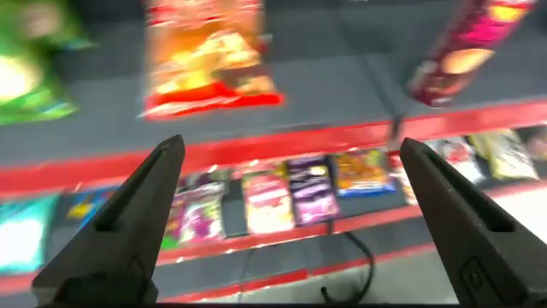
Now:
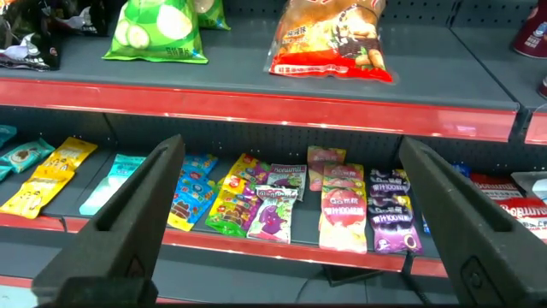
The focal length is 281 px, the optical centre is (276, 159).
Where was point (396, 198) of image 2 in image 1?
[313, 169]
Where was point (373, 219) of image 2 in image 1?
[295, 195]
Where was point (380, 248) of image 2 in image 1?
[304, 221]
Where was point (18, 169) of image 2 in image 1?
out of view
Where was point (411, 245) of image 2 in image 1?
[331, 211]
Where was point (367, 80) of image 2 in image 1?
[256, 106]
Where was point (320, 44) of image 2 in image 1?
[198, 77]
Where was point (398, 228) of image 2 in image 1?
[318, 198]
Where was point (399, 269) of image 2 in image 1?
[323, 233]
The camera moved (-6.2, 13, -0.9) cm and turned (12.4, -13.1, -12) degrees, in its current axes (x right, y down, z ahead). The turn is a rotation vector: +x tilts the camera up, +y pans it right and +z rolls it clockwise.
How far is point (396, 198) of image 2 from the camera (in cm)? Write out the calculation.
Match in image 1: (313, 169)
Lens distortion: small
Without the rotation = (313, 169) rotated by (-12.4, 13.1, 12) degrees = (374, 249)
Parallax in y = 249 - 198 = 51 px
Pixels from centre = 249 - 159 = 90 px
Depth = (focal length · move down - pixels from centre · move ahead) / parallax = (281 · 13 - 90 · (-0.9)) / 51 = (3653 - (-81)) / 51 = 3734 / 51 = 73.2 cm
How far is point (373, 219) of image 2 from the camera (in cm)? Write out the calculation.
Match in image 1: (295, 195)
Lens distortion: small
Without the rotation = (295, 195) rotated by (-12.4, 13.1, 12) degrees = (349, 273)
Parallax in y = 273 - 219 = 54 px
Pixels from centre = 273 - 159 = 114 px
Depth = (focal length · move down - pixels from centre · move ahead) / parallax = (281 · 13 - 114 · (-0.9)) / 54 = (3653 - (-102.6)) / 54 = 3755.6 / 54 = 69.5 cm
